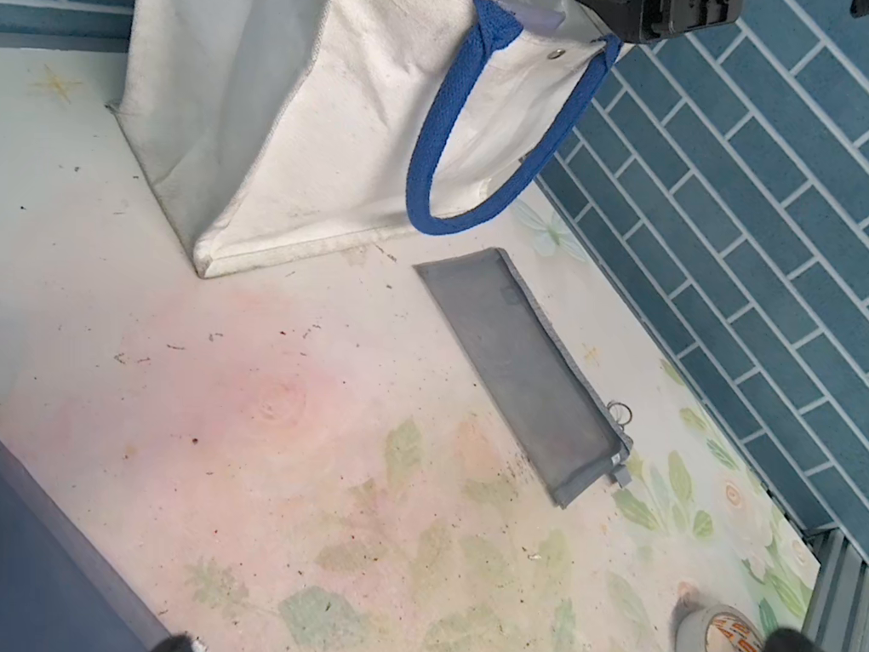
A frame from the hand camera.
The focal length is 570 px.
whats the distance gripper tips -> the canvas bag at (330, 77)
Report lengths in centimeters. Return JSON.
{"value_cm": 29.1}

